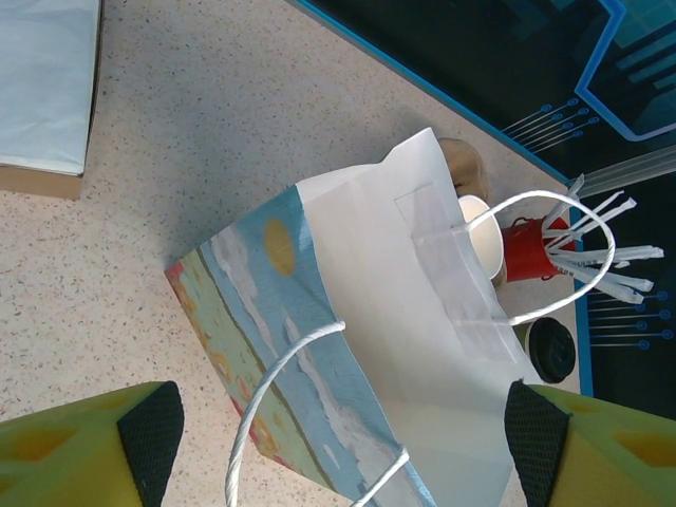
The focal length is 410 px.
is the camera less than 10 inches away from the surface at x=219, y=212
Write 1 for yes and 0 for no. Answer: 0
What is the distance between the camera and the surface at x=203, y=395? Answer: 15.8 inches
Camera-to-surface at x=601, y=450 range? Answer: 2.4 inches
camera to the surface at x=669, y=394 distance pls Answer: 28.5 inches
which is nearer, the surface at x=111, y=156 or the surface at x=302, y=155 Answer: the surface at x=111, y=156
